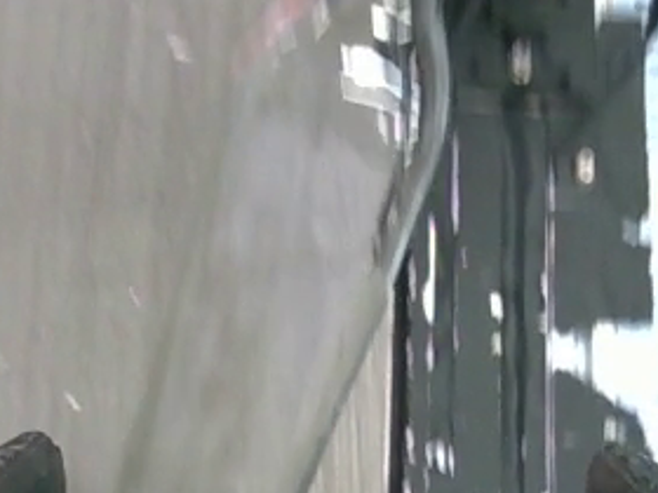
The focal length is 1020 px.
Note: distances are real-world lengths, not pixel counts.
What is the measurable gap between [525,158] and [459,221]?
4.2 cm

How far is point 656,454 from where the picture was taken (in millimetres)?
414

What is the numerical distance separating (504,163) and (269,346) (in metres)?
0.23

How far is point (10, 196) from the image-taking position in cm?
42.6

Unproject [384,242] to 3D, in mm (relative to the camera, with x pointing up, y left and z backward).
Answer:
(0, -13, -235)

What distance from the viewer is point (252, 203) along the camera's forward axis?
23.1cm

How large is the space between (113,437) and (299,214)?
207mm

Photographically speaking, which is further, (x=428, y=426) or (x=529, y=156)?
(x=529, y=156)

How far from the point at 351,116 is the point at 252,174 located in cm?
2.6

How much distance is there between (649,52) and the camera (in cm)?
46.6

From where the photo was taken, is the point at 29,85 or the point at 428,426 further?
the point at 29,85

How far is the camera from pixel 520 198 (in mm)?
442

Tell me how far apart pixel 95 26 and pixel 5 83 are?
46 mm

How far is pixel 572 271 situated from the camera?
1.423 feet

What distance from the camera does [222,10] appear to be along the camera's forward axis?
458 mm

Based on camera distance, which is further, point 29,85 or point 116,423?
point 29,85

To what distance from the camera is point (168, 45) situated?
0.45 m

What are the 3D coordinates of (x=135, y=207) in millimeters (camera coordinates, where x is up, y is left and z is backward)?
(16, 81, -429)

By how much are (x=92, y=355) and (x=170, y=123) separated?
10.5 centimetres

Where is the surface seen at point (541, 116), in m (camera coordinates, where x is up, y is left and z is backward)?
(0.057, -0.094, -0.452)

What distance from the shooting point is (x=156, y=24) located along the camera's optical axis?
45.3 cm
